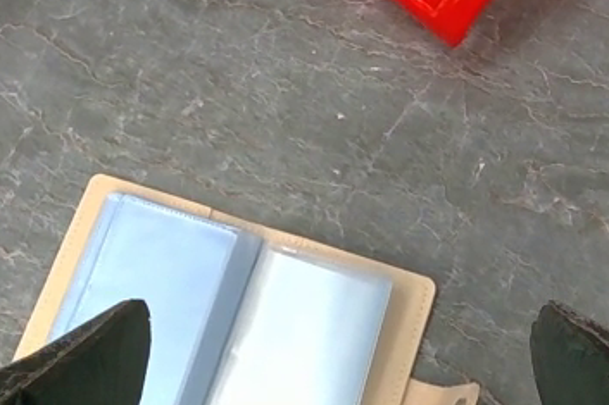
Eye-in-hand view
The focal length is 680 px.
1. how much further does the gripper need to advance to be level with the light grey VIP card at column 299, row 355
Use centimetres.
5.3cm
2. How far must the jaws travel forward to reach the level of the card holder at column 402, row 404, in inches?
1.5in
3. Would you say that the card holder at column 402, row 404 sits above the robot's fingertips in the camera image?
No
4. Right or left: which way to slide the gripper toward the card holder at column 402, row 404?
Right
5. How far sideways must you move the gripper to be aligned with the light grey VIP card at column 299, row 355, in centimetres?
Left 1.6cm
